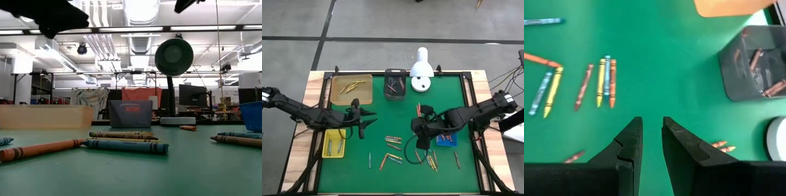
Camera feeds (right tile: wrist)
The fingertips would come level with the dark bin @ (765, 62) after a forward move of 13 inches.
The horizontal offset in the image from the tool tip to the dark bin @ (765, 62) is 11 inches to the right.
